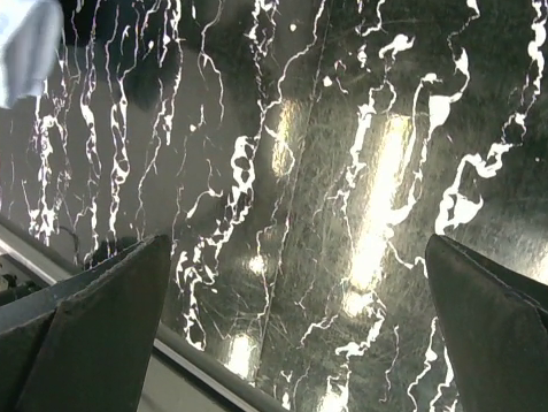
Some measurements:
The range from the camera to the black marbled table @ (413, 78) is 26.9 centimetres.
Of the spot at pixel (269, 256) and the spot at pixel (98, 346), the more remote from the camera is the spot at pixel (269, 256).
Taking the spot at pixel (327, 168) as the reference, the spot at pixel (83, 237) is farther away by 20.2 centimetres.
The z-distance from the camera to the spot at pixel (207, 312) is 41.0 centimetres.
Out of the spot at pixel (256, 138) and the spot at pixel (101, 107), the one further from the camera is the spot at pixel (101, 107).
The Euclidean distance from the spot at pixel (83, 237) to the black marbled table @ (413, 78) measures 40.3 centimetres.
